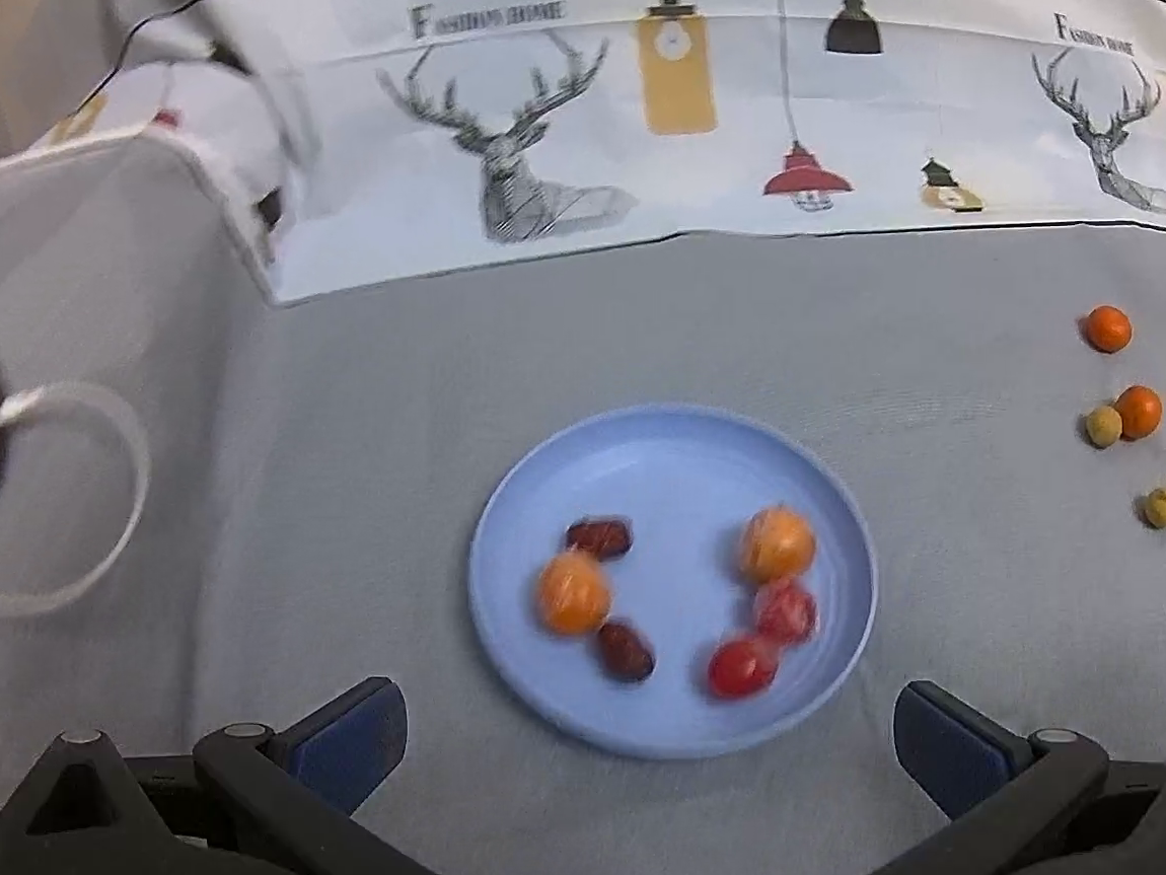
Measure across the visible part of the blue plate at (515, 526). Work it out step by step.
Real span ≈ 19.8 cm
Edge pixels: (465, 582), (876, 582)
Span in pixels = 876 − 465 = 411 px
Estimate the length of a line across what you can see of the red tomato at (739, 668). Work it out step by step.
Real span ≈ 3.2 cm
Edge pixels: (707, 679), (776, 656)
Span in pixels = √((776 − 707)² + (679 − 656)²) = 73 px
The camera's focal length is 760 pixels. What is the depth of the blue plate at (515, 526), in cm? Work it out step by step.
Distance = focal length × real span ÷ span in pixels = 760 × 19.8 ÷ 411 = 36.6 cm
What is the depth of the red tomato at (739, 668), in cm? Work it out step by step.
Distance = focal length × real span ÷ span in pixels = 760 × 3.2 ÷ 73 = 33.3 cm
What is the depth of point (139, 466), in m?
0.251
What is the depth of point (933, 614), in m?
0.371
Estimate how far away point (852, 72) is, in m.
0.583
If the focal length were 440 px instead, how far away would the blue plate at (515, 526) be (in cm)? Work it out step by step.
Distance = focal length × real span ÷ span in pixels = 440 × 19.8 ÷ 411 = 21.2 cm
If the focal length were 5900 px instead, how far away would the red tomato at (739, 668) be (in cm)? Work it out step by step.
Distance = focal length × real span ÷ span in pixels = 5900 × 3.2 ÷ 73 = 258.6 cm
